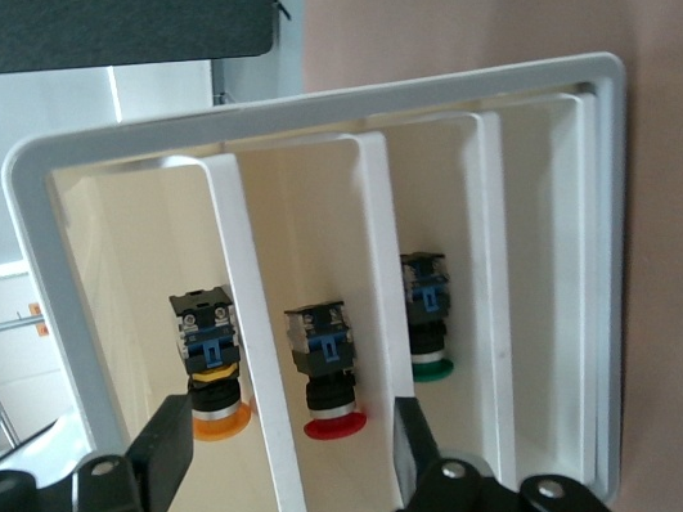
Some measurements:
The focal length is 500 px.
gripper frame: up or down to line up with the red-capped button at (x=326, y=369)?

down

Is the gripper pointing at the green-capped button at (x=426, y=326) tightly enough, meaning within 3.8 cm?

No.

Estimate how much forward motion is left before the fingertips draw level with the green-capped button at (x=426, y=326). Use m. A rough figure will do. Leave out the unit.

0.15

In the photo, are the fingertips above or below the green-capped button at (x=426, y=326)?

Below.

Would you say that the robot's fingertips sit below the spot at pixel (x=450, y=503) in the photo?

No.

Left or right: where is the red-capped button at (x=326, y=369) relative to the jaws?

right

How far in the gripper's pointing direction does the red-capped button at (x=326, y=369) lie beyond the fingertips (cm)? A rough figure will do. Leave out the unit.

13

